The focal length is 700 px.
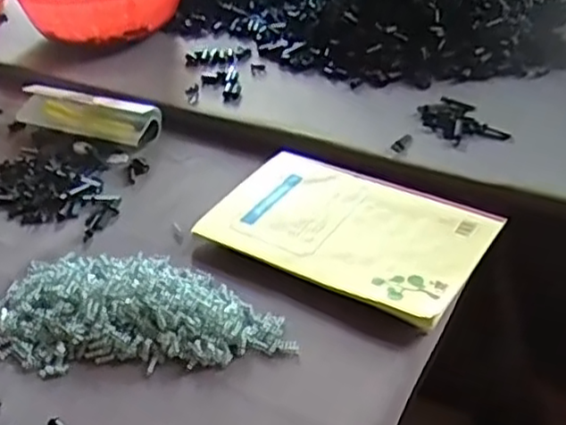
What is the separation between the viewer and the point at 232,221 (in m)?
0.570

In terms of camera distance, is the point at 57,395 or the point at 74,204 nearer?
the point at 57,395

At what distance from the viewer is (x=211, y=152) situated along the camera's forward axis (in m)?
0.705

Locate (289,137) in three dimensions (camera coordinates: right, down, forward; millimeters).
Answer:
(6, -72, 683)

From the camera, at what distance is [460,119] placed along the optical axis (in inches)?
26.90

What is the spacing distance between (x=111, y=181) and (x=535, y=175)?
1.245ft

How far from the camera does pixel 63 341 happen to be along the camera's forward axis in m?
0.476

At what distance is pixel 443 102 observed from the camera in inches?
28.38

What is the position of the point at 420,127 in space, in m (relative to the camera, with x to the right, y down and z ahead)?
(0.129, -0.080, 0.681)

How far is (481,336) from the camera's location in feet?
2.199

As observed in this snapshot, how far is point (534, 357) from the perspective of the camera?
0.665m

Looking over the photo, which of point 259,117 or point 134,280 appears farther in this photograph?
point 259,117

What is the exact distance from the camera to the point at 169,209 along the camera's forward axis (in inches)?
24.12

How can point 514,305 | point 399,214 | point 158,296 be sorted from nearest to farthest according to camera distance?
point 158,296, point 399,214, point 514,305

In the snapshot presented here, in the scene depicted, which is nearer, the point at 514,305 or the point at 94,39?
the point at 514,305

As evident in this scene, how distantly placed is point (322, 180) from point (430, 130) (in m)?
0.124

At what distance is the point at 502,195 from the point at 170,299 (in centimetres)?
28.4

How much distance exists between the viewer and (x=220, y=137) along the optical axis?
0.722m

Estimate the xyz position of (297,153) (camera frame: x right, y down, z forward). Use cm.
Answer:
(1.3, -5.5, 66.0)

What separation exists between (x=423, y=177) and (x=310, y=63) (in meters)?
0.248

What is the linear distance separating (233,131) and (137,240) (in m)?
0.178

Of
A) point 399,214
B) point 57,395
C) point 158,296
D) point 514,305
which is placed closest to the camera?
point 57,395

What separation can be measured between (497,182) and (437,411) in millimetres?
412
